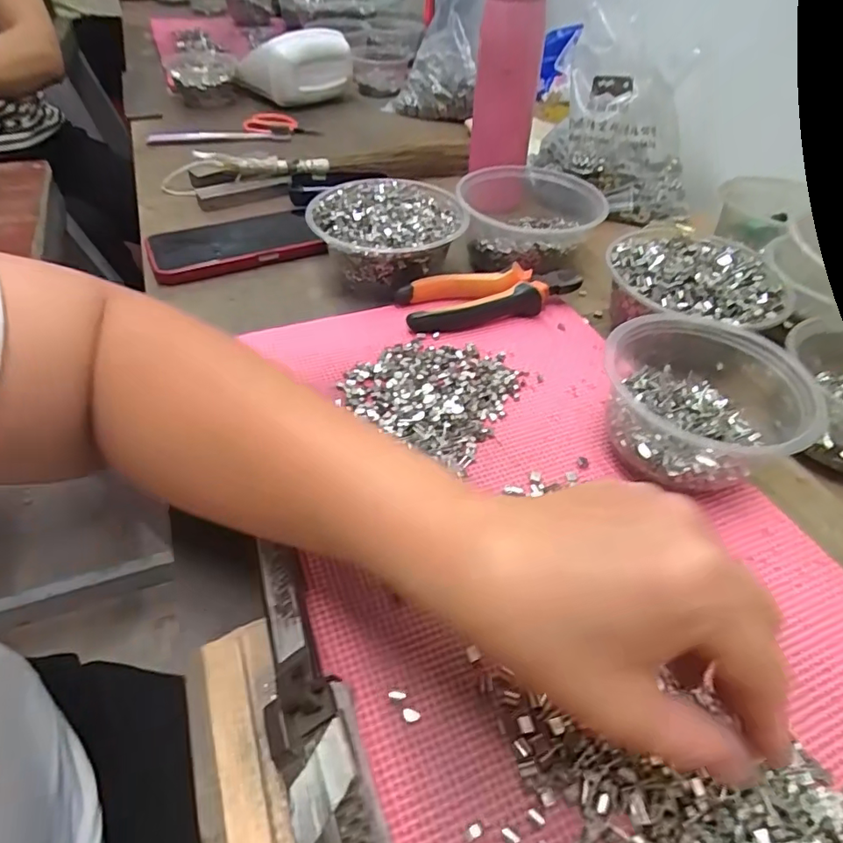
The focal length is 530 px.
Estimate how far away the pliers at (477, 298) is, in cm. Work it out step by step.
Edge pixels: (398, 304), (580, 275)
True size parallel to the image plane ≈ 15.0 cm
Size in pixels = √((580 - 398)² + (304 - 275)²) = 184 px
Depth = focal length · true size / size in pixels = 530 · 15.0 / 184 = 43.2 cm
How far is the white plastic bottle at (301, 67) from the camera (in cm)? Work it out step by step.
Edge pixels: (236, 78), (352, 55)
True size parallel to the image plane ≈ 17.9 cm
Size in pixels = √((352 - 236)² + (78 - 55)²) = 118 px
Depth = focal length · true size / size in pixels = 530 · 17.9 / 118 = 80.4 cm
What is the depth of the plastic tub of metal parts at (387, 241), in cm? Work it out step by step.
Edge pixels: (306, 222), (468, 222)
True size parallel to the image plane ≈ 14.2 cm
Size in pixels = 468 - 306 = 162 px
Depth = focal length · true size / size in pixels = 530 · 14.2 / 162 = 46.5 cm
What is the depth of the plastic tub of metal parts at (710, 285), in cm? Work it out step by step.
Edge pixels: (610, 293), (792, 298)
True size parallel to the image plane ≈ 14.4 cm
Size in pixels = √((792 - 610)² + (298 - 293)²) = 182 px
Depth = focal length · true size / size in pixels = 530 · 14.4 / 182 = 41.9 cm
